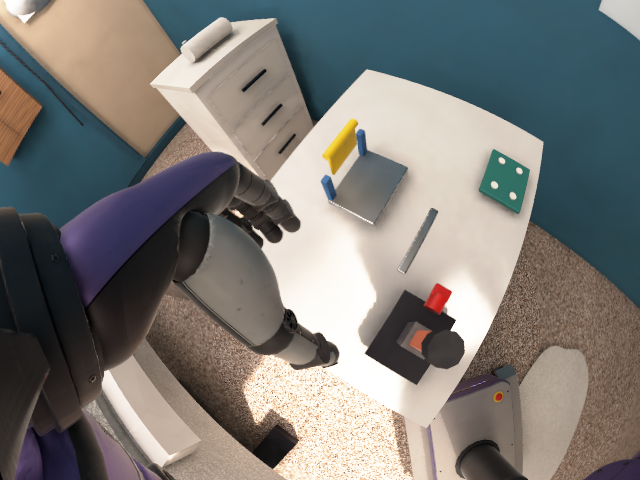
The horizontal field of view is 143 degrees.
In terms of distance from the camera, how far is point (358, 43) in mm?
904

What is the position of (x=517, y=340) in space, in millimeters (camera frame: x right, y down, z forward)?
(1029, 524, 982)

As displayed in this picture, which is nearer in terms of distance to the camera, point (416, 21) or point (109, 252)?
point (109, 252)

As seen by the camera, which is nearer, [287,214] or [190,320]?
[287,214]

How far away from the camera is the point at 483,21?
0.494 m

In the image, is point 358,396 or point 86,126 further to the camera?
point 86,126

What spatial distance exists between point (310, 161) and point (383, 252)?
0.253 meters

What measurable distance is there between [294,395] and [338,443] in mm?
354

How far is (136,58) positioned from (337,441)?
304.3cm

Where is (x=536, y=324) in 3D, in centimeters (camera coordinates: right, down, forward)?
(116.4, 45.5, 97.5)

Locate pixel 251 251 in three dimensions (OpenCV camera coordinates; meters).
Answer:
(-0.037, 0.006, 0.135)

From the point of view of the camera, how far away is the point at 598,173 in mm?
580

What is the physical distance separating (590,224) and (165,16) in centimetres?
313.8

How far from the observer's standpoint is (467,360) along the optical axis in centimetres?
34.5

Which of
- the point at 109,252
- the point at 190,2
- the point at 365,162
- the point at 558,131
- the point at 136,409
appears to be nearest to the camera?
the point at 109,252

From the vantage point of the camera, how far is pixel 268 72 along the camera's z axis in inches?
40.87

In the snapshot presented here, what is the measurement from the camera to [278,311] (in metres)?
0.154

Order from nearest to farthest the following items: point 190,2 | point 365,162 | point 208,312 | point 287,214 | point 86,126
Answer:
point 208,312
point 287,214
point 365,162
point 190,2
point 86,126

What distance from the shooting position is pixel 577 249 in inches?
38.51

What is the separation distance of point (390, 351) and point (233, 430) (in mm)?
1357

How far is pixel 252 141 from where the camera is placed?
122.1 cm

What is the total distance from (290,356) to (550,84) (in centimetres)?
108.3

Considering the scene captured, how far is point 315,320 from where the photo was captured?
1.396 ft
